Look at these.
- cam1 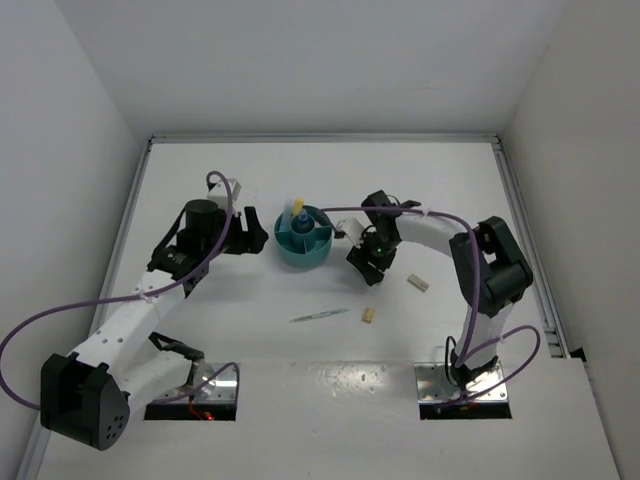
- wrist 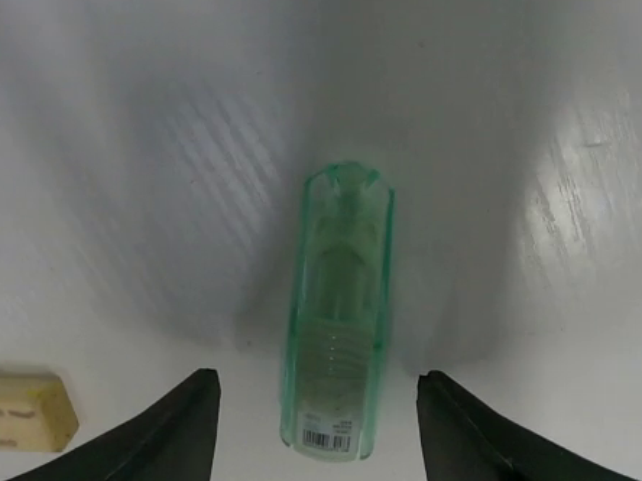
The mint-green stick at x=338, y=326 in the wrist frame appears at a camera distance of 138 millimetres.
